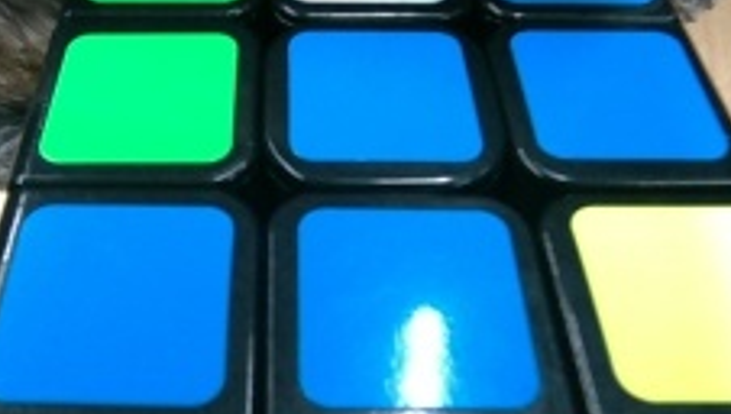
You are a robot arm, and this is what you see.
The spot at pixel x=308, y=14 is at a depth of 2.9 inches.
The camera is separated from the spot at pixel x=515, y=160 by 2.7 inches.
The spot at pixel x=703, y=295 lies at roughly 2.4 inches from the camera.
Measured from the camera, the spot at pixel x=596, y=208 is 2.6 inches away.
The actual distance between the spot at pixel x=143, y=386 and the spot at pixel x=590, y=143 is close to 1.8 inches.
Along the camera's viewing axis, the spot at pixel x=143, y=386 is 2.0 inches out.
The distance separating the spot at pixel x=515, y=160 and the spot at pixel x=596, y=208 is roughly 0.3 inches.
